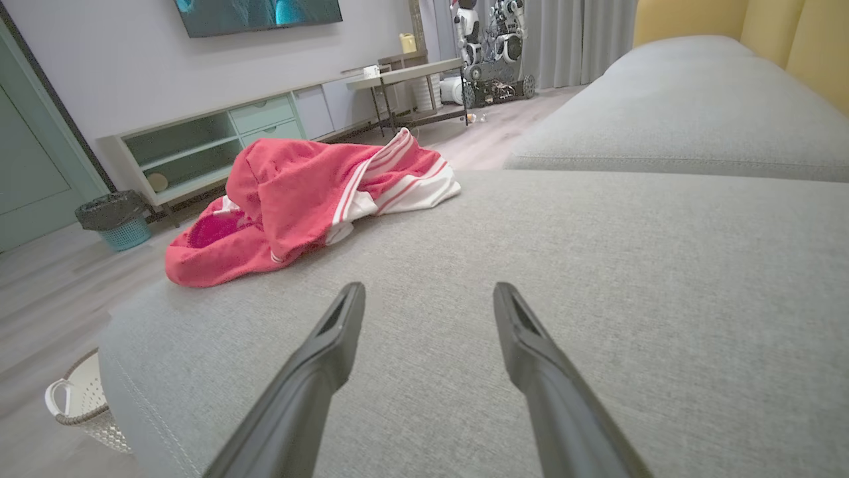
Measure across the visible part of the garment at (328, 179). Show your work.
Physical span ≈ 32.6 cm
Edge pixels: (171, 243), (417, 144)
Apparent span = sqrt((417 - 171)^2 + (243 - 144)^2) = 265 px
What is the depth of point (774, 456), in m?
0.121
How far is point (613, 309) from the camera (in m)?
0.195
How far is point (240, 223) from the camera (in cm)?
40.6
